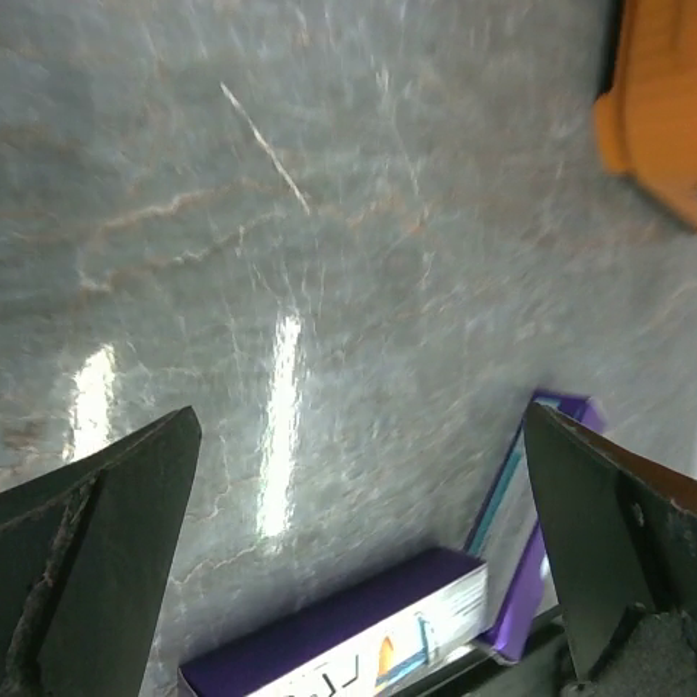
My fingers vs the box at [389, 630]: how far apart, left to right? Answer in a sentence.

That's 0.014 meters to the right.

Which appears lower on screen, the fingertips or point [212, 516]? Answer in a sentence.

In the photo, point [212, 516] appears lower than the fingertips.

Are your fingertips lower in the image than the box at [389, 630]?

No.

